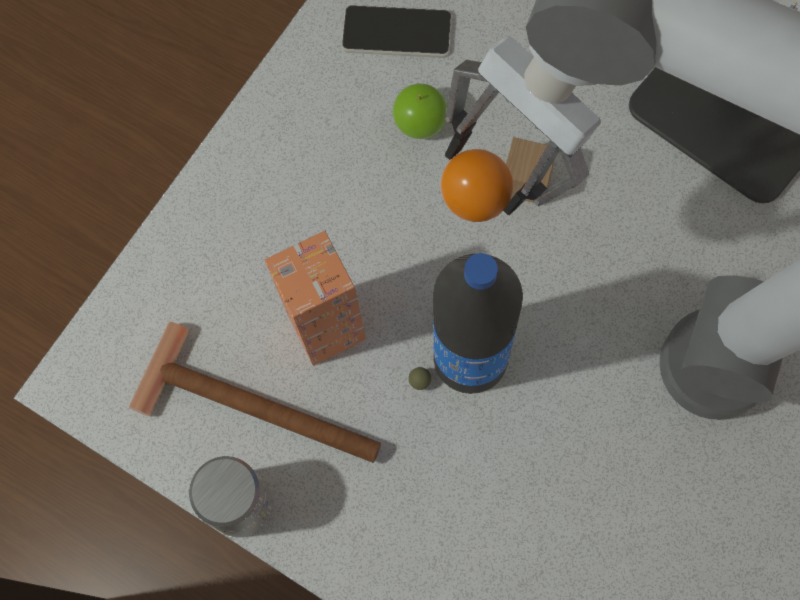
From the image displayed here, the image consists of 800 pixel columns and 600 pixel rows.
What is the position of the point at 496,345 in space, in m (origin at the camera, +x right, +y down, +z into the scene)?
(0.097, 0.046, 1.120)

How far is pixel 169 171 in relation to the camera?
2378mm

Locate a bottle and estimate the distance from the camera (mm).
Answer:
(475, 321), 1065 mm

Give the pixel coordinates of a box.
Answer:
(318, 297)

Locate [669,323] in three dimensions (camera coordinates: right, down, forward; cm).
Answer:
(31.8, 2.8, 132.1)

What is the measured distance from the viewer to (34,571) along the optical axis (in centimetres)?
212.8

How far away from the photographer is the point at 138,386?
129.6 centimetres

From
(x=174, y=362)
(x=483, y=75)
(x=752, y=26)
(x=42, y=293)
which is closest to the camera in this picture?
(x=752, y=26)

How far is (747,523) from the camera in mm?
1247

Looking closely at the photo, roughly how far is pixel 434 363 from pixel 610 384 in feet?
0.676

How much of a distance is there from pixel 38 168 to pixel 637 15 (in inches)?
73.72

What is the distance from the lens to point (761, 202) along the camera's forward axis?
1360 mm

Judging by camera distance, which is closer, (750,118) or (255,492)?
(255,492)

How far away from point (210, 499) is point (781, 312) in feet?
1.957

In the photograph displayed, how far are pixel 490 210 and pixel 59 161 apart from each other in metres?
1.596

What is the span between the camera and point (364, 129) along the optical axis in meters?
1.412

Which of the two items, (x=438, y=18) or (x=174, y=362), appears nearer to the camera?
(x=174, y=362)

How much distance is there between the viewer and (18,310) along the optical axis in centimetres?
229.2

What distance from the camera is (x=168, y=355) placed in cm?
130.2
